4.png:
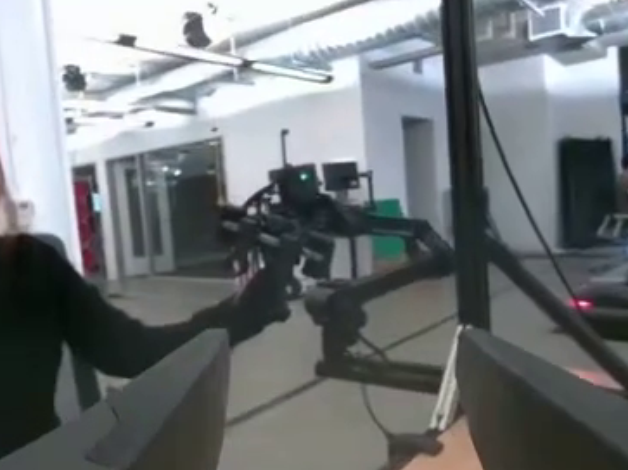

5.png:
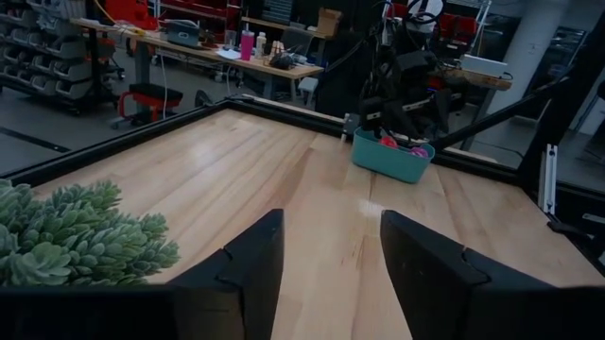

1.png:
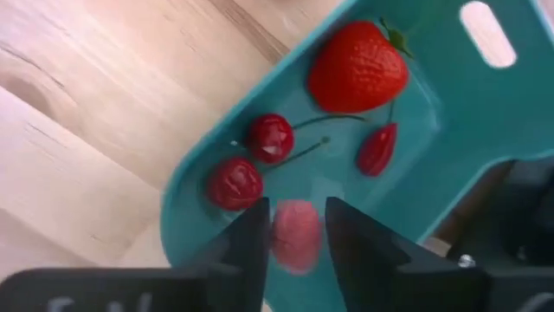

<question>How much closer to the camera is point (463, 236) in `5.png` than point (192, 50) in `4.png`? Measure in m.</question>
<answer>4.63 meters</answer>
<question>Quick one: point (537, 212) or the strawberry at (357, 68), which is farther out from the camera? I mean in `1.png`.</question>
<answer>point (537, 212)</answer>
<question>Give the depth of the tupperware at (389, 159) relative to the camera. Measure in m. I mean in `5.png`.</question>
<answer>0.57 meters</answer>
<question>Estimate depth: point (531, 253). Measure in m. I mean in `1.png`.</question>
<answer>0.16 meters</answer>
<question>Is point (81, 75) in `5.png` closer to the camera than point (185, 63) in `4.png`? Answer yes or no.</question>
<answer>yes</answer>
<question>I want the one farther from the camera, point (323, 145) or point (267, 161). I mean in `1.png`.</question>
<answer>point (323, 145)</answer>
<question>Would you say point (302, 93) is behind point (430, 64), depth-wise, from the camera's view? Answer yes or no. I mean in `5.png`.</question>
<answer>yes</answer>
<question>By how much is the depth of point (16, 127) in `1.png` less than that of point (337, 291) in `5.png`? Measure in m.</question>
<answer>0.18 meters</answer>
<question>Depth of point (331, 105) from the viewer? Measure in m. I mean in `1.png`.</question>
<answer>0.14 meters</answer>
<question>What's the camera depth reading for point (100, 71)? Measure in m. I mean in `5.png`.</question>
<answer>2.86 meters</answer>
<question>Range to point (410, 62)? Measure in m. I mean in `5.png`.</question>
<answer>0.51 meters</answer>
